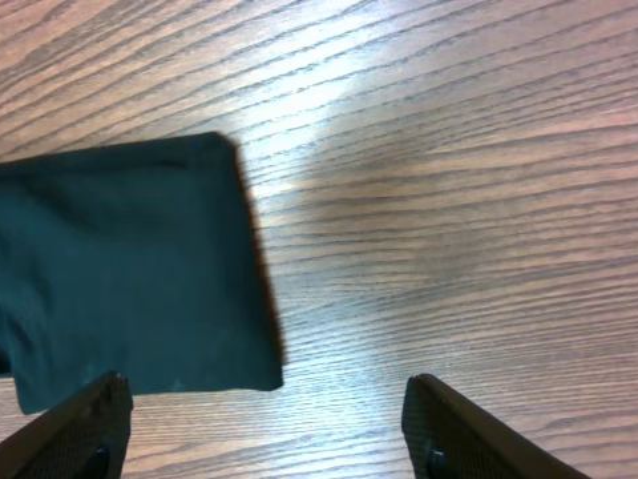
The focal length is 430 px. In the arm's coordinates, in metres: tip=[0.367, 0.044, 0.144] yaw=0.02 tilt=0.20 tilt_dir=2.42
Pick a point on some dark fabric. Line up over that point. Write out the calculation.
Dark fabric: pixel (73, 274)
Spot straight below the gripper: (309, 222)
Error right in the picture: about -0.142 m
Error up in the picture: about -0.036 m
Picture right, in the arm's axes = (cos(yaw), sin(yaw)) = (cos(0.02), sin(0.02)) = (1.000, 0.020)
Picture up, in the arm's axes = (-sin(yaw), cos(yaw)) = (-0.020, 1.000)
Move = error right * picture right + error up * picture up = -0.142 * (1.000, 0.020) + (-0.036) * (-0.020, 1.000) = (-0.141, -0.039) m
Goal = tip + move = (0.367, 0.044) + (-0.141, -0.039) = (0.226, 0.005) m
Distance to move = sqrt((-0.141)^2 + (-0.039)^2) = 0.146 m
Already lined up (within 0.02 m)? 0.146 >= 0.02, so no
